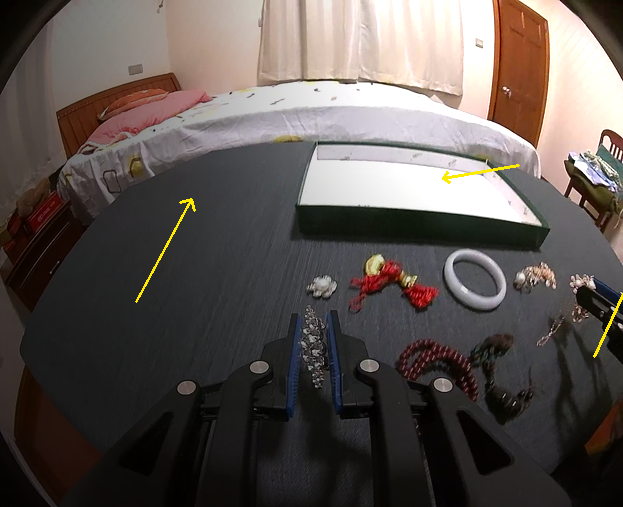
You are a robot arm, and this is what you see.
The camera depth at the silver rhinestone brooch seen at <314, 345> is 11.6 cm.
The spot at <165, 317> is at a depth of 17.9 cm.
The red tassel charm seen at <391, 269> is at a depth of 19.5 cm.
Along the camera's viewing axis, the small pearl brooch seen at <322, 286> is 19.1 cm out.
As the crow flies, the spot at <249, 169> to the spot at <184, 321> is 31.7 cm.
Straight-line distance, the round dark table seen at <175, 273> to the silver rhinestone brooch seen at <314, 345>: 17.9 cm.
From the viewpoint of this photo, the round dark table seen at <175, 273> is 21.8 cm away.
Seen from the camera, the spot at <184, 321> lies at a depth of 17.7 cm.
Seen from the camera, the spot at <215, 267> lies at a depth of 22.2 cm.
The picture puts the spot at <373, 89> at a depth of 104.7 cm.
